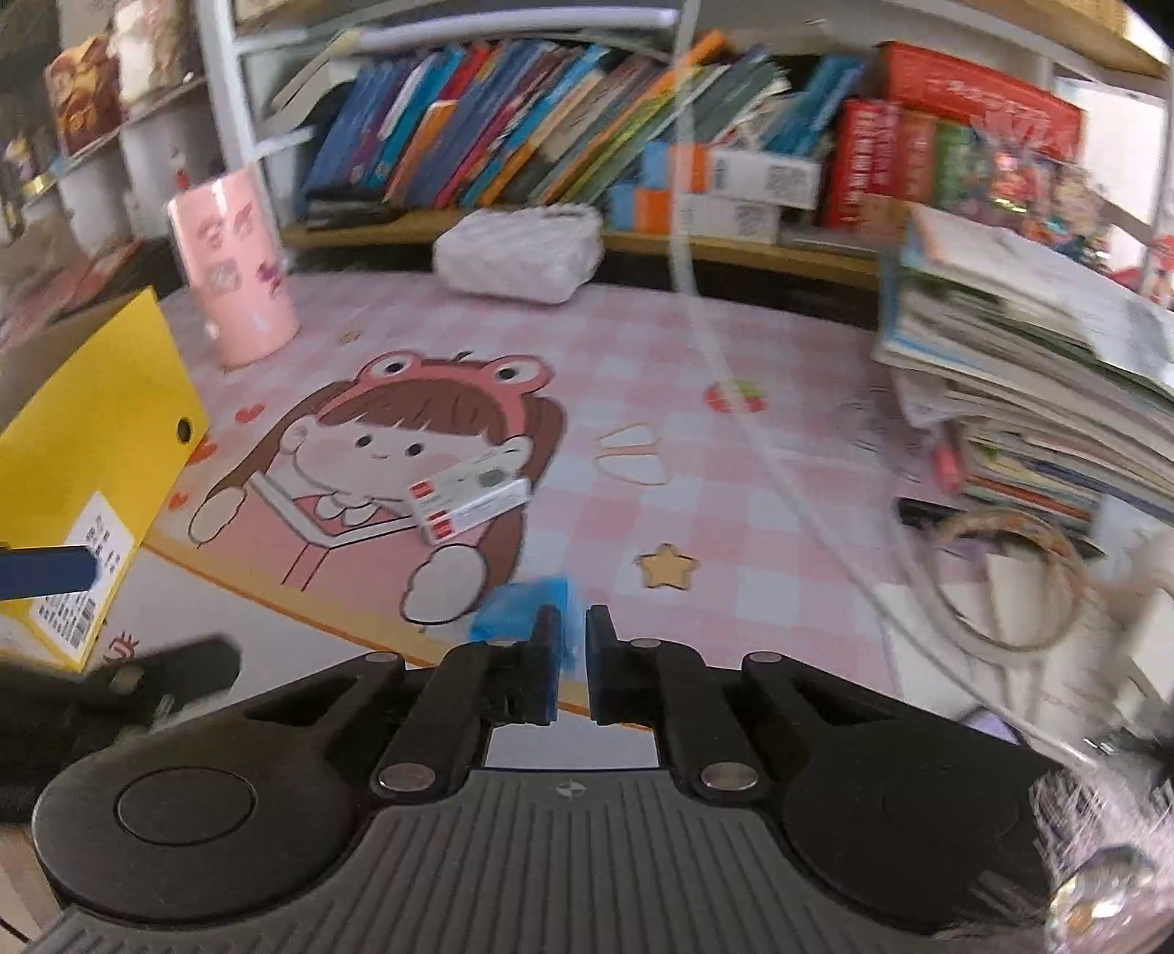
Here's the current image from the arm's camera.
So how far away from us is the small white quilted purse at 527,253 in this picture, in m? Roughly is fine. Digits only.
0.38
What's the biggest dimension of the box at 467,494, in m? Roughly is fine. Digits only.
0.05
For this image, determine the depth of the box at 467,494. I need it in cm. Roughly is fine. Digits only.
25
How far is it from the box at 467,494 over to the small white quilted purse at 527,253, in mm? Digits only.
225
